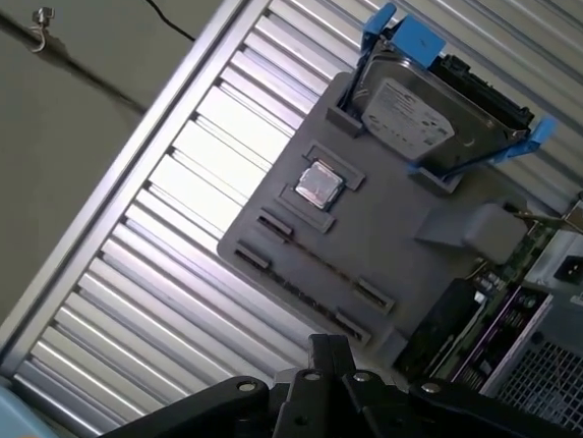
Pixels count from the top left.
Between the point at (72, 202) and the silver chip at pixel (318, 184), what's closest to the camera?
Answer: That would be the silver chip at pixel (318, 184).
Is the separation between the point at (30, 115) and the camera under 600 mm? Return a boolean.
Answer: false
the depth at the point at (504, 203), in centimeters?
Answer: 33.2 cm or so.
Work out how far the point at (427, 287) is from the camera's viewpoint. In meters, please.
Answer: I'd estimate 0.366 m.
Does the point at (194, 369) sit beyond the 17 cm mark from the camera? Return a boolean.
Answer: true
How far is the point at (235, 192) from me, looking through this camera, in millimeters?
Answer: Roughly 378 mm from the viewpoint.
